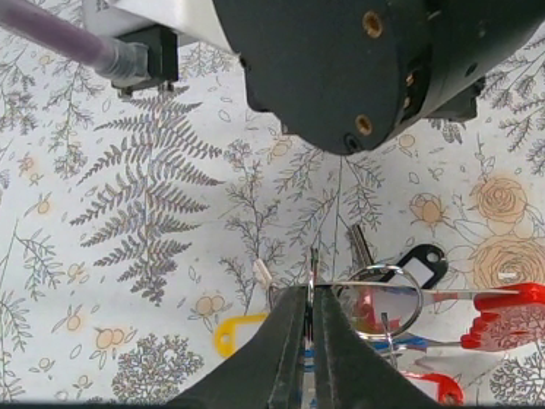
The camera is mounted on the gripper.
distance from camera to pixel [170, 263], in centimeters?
Somewhere near 33.4 centimeters.

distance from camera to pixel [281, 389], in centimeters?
Somewhere near 8.2 centimeters.

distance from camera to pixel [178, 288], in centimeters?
Somewhere near 32.4 centimeters.

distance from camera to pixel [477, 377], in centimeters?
Somewhere near 25.8 centimeters.

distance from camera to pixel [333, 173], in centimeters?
Somewhere near 33.3 centimeters.

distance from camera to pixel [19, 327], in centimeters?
Somewhere near 34.1 centimeters.

